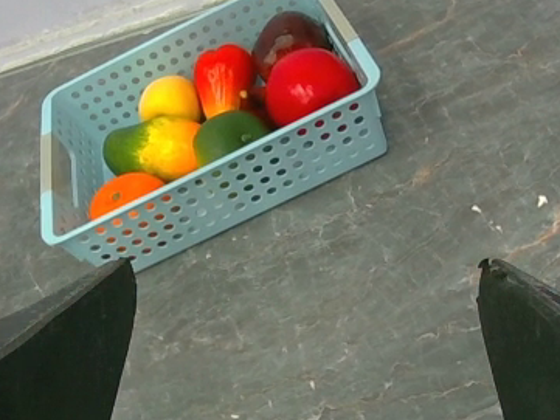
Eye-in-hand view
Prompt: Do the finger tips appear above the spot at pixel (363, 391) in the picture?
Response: Yes.

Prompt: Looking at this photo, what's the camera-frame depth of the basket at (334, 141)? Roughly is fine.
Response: Roughly 486 mm.

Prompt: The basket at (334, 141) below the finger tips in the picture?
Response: No.

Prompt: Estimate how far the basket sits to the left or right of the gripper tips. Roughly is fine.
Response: Estimate: 21 mm to the right.

